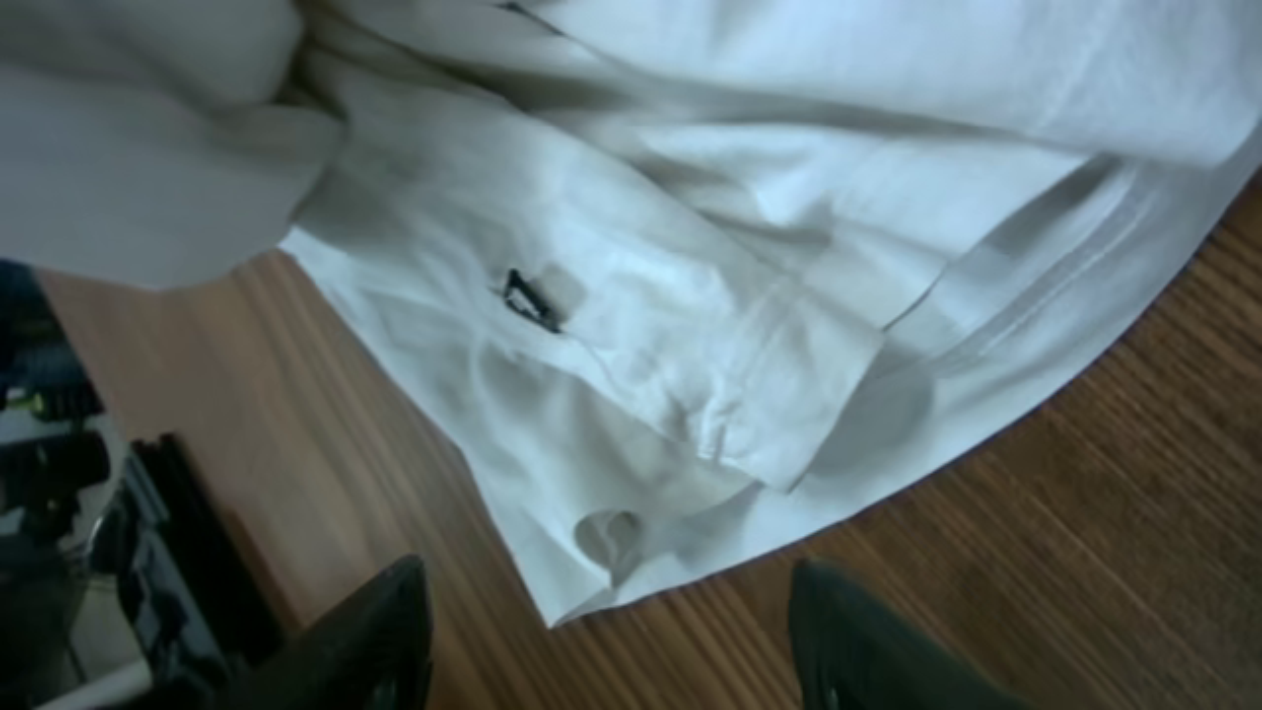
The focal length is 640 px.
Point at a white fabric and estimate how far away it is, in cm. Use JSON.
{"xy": [842, 210], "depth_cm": 12.3}
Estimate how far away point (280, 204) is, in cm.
18.6
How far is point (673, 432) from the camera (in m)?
0.145
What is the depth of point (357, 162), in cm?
19.4
